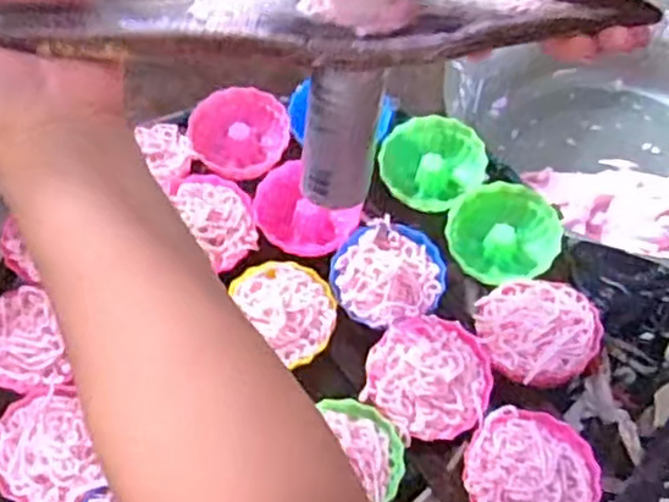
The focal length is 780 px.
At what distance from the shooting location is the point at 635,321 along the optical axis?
564mm

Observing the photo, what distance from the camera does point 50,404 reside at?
38.6 centimetres

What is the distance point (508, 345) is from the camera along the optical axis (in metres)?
0.398

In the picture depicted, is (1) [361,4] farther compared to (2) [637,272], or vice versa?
(2) [637,272]

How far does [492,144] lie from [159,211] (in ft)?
2.466

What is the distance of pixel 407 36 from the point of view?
0.315 meters

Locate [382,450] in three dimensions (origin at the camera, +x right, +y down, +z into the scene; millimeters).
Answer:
(24, 98, 384)

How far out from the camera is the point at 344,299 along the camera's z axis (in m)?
0.423

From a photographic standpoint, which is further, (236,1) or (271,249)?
(271,249)

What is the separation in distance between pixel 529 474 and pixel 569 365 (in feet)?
0.196

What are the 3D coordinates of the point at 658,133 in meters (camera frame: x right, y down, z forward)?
(0.395, -0.143, 0.962)

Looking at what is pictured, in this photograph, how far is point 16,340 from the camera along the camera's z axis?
404mm

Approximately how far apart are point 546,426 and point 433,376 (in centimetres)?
5.9

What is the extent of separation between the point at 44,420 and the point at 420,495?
7.48 inches

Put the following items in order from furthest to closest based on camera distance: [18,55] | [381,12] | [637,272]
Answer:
[637,272]
[381,12]
[18,55]

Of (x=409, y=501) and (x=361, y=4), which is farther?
(x=409, y=501)

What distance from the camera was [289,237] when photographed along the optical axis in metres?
0.469

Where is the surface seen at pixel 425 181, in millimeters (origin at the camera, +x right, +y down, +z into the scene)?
(56, -43, 481)

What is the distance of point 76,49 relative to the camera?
0.286 m

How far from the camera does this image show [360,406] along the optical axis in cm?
39.2

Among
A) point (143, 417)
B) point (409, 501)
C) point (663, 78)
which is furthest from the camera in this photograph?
point (663, 78)

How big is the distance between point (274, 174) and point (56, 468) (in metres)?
0.206

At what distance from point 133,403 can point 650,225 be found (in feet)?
2.344
